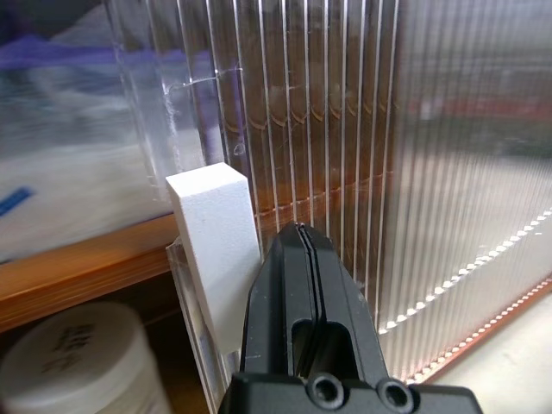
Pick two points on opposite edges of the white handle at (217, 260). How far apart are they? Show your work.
True span ≈ 1.9 cm
Edges: (189, 267), (260, 251)
Span in the image = √((260 - 189)² + (267 - 251)²) = 73 px
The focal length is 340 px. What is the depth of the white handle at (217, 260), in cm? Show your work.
Depth = focal length · true span / span in the image = 340 · 1.9 / 73 = 8.8 cm
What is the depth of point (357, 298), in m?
0.075
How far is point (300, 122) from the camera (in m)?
0.142
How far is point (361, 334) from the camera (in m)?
0.067
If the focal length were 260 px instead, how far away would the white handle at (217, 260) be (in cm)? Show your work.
Depth = focal length · true span / span in the image = 260 · 1.9 / 73 = 6.8 cm
